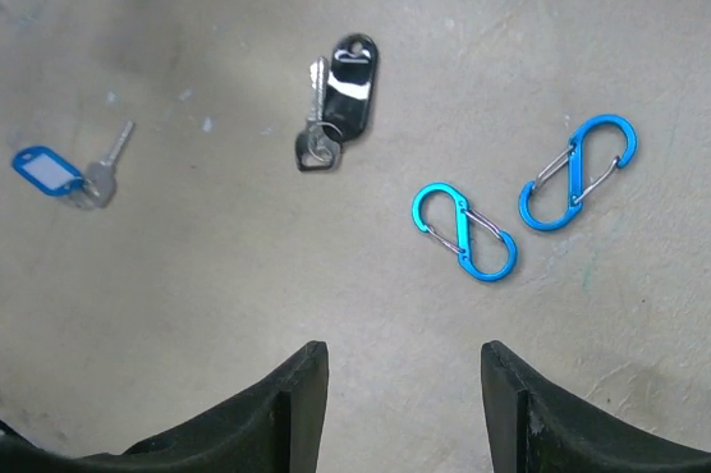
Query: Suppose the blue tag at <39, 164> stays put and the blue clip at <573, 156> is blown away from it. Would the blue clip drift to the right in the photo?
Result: yes
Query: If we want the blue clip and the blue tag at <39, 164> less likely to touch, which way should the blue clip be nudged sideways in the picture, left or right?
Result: right
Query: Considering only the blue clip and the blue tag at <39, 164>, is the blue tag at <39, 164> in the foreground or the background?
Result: the background
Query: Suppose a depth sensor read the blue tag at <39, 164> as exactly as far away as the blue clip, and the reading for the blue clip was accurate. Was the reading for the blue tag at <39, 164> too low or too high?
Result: too low
